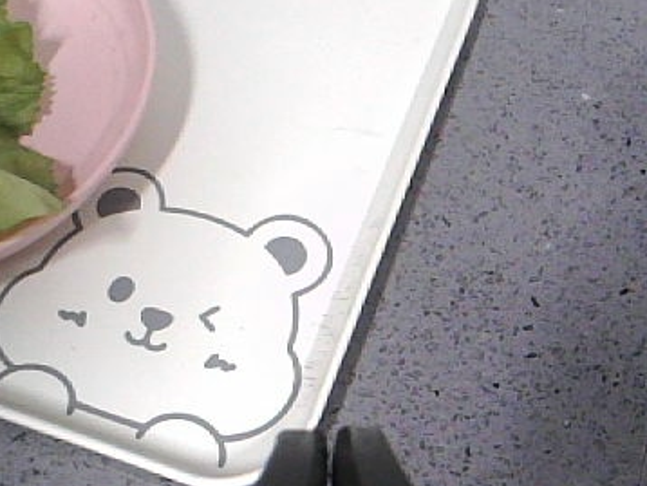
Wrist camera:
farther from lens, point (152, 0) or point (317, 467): point (152, 0)
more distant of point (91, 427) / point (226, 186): point (226, 186)
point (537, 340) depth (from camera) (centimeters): 31.1
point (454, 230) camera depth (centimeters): 33.5
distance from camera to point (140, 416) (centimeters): 29.8
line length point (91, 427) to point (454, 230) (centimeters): 14.7
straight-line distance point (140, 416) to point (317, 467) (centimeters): 20.8
